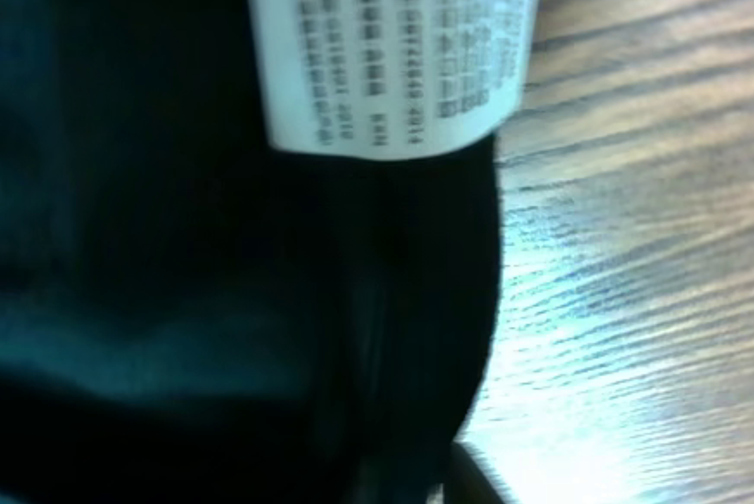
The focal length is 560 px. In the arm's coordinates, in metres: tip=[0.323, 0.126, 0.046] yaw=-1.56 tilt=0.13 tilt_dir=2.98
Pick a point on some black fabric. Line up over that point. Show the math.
Black fabric: at (175, 310)
Where the gripper would land: (409, 284)
Error right in the image: about -0.060 m
Error up in the image: about -0.006 m
Image right, in the arm's axes = (cos(yaw), sin(yaw)) = (cos(-1.56), sin(-1.56)) = (0.011, -1.000)
Image up, in the arm's axes = (-sin(yaw), cos(yaw)) = (1.000, 0.011)
Move = error right * image right + error up * image up = -0.060 * (0.011, -1.000) + (-0.006) * (1.000, 0.011) = (-0.007, 0.060) m
Target = tip + move = (0.323, 0.126) + (-0.007, 0.060) = (0.316, 0.186) m
Distance to move = sqrt((-0.007)^2 + 0.060^2) = 0.060 m
Lined up already (within 0.02 m)? 0.060 >= 0.02, so no
